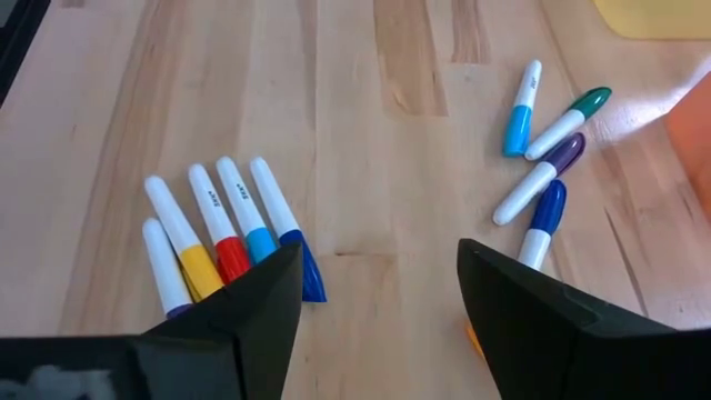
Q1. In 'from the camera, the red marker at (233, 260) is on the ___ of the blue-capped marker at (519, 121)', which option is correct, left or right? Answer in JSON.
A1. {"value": "left"}

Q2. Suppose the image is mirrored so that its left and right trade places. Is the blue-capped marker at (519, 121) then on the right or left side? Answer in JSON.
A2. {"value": "left"}

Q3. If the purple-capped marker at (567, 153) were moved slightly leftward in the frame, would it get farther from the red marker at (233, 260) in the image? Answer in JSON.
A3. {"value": "no"}

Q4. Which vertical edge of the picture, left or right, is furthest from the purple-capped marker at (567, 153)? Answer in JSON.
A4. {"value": "left"}

